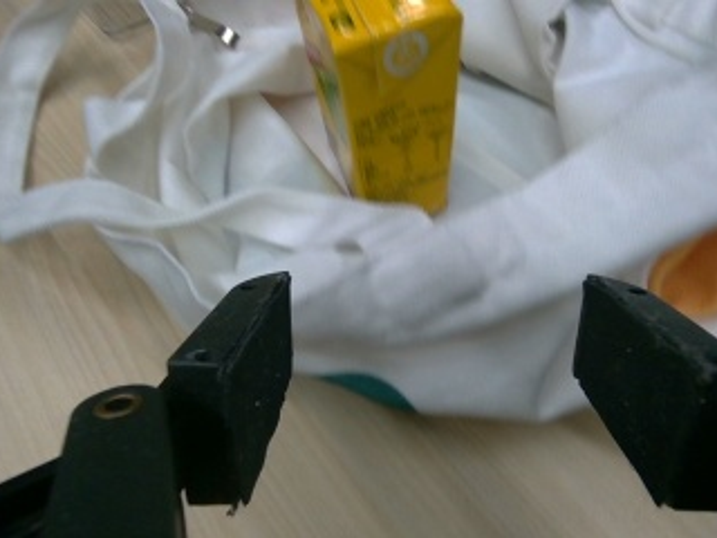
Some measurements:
Operator: Depth to the carton located at [390, 95], please.
Robot: 163mm.
Operator: Find the distance between the bag located at [541, 256] and the camera.
Robot: 143mm.
Operator: Which object lies further away from the lens, point [417, 59] or point [216, 285]?
Robot: Point [216, 285].
Operator: distance camera point [146, 507]
Robot: 50mm.
Operator: Depth of point [491, 225] from the viewer?
Robot: 147mm.
Operator: Estimate how far from the lens point [364, 480] is.
Robot: 178mm.
Operator: what is distance of point [545, 422] to the camera
Robot: 184mm.
